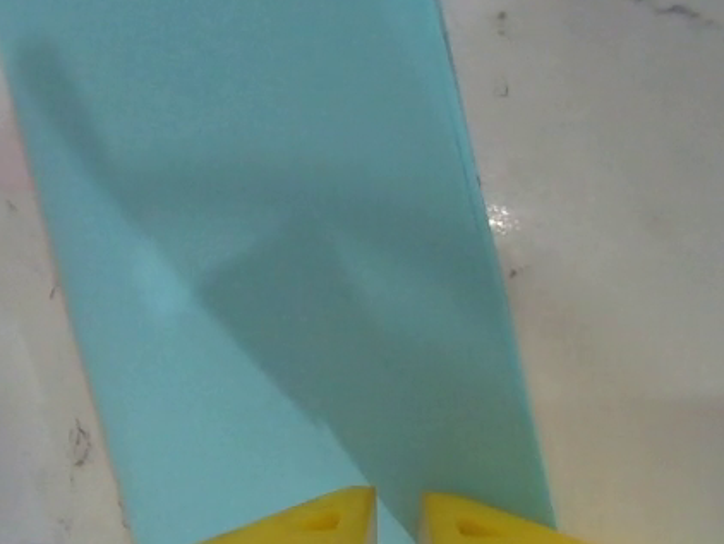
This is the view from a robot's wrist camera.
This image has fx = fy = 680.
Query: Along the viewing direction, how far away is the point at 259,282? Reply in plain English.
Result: From where the picture was taken, the point at 259,282 is about 10.6 cm away.
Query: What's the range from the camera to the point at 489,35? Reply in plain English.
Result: The point at 489,35 sits 7.4 cm from the camera.
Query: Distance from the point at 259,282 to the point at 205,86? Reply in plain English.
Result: Measured point to point, the point at 205,86 and the point at 259,282 are 3.1 cm apart.
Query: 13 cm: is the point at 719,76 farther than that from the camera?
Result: Nope.
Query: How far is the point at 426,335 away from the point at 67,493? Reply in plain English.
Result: The point at 67,493 lies at a distance from the point at 426,335 of about 12.0 cm.
